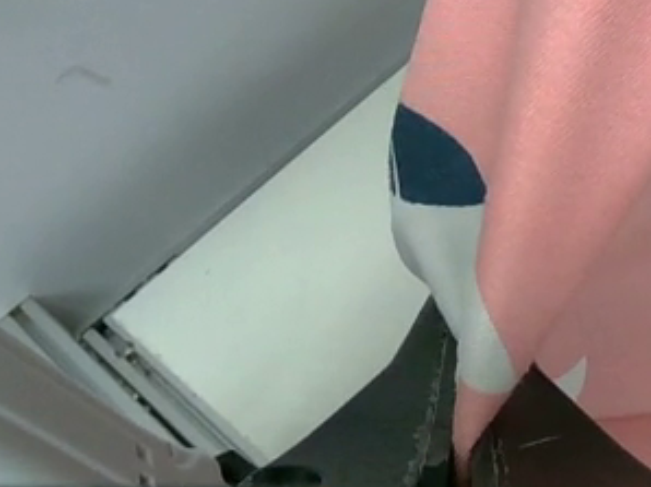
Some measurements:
The picture puts pixel <271, 274> at a depth of 24.5 in.
Of the two, pixel <289, 405> and pixel <287, 173>, the one nearest the camera is pixel <289, 405>.
The picture puts pixel <191, 223> at a depth of 26.7 in.
The direct distance between pixel <320, 158> and pixel <271, 274> works out to 4.5 in.
The depth at pixel <280, 66> is 26.3 in.
